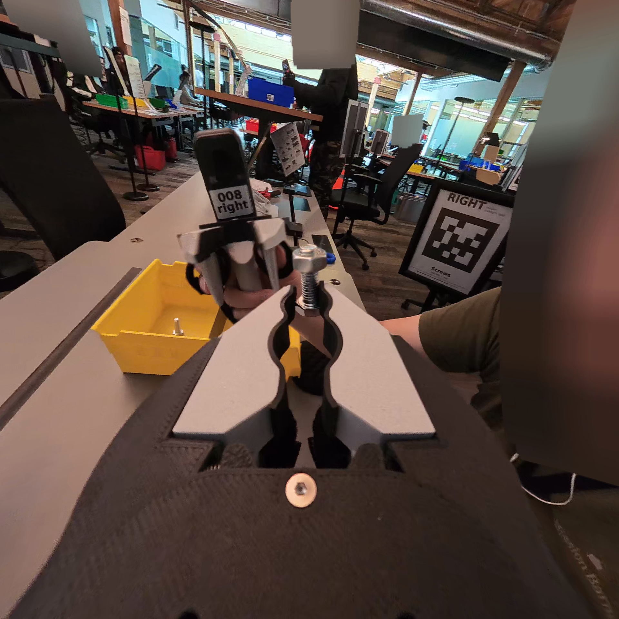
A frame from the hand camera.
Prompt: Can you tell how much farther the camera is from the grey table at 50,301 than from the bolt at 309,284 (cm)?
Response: 37.8 centimetres

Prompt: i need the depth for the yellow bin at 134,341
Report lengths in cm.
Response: 36.1 centimetres

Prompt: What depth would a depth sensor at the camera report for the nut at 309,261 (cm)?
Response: 12.3 centimetres

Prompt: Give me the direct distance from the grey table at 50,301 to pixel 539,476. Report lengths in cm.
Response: 82.6 centimetres

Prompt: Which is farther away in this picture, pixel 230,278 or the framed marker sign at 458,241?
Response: the framed marker sign at 458,241

